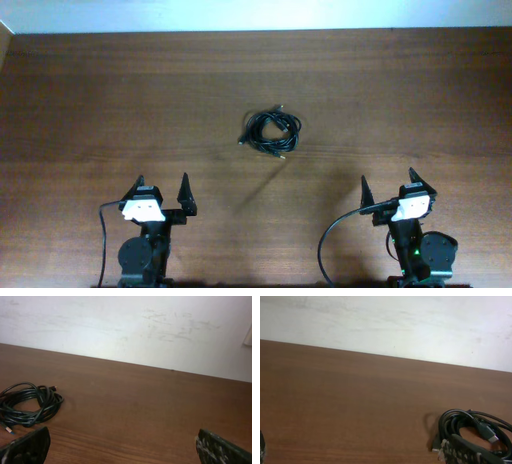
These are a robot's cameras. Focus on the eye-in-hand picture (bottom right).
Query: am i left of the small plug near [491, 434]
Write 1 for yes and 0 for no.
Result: 1
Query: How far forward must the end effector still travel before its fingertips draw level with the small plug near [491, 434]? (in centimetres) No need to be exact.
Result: 19 cm
